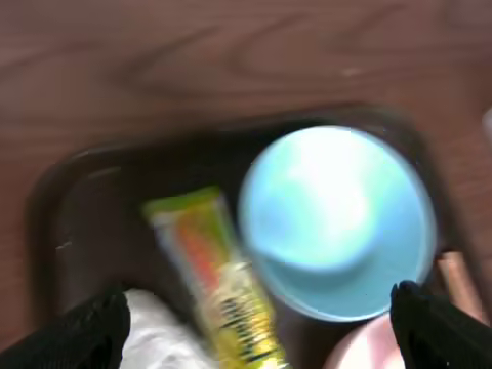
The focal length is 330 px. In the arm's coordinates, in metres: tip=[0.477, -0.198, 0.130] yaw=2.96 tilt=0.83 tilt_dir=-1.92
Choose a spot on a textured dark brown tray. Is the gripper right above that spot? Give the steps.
Textured dark brown tray: at (91, 240)
Going straight down, the gripper lands at: (217, 307)
Error right in the picture: about -0.083 m
Error up in the picture: about 0.041 m
Picture right, in the arm's axes = (cos(yaw), sin(yaw)) = (cos(2.96), sin(2.96)) = (-0.984, 0.181)
Picture up, in the arm's axes = (-sin(yaw), cos(yaw)) = (-0.181, -0.984)
Move = error right * picture right + error up * picture up = -0.083 * (-0.984, 0.181) + 0.041 * (-0.181, -0.984) = (0.074, -0.055) m
Goal = tip + move = (0.477, -0.198) + (0.074, -0.055) = (0.551, -0.253) m
Length of the move = sqrt(0.074^2 + (-0.055)^2) = 0.092 m
Lined up (within 0.02 m)? 0.092 >= 0.02, so no
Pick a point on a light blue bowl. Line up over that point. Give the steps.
Light blue bowl: at (337, 214)
Going straight down, the gripper lands at: (217, 307)
Error right in the picture: about 0.087 m
Error up in the picture: about 0.067 m
Picture right, in the arm's axes = (cos(yaw), sin(yaw)) = (cos(2.96), sin(2.96)) = (-0.984, 0.181)
Picture up, in the arm's axes = (-sin(yaw), cos(yaw)) = (-0.181, -0.984)
Move = error right * picture right + error up * picture up = 0.087 * (-0.984, 0.181) + 0.067 * (-0.181, -0.984) = (-0.098, -0.050) m
Goal = tip + move = (0.477, -0.198) + (-0.098, -0.050) = (0.379, -0.248) m
Length of the move = sqrt((-0.098)^2 + (-0.050)^2) = 0.110 m
Already lined up (within 0.02 m)? 0.110 >= 0.02, so no
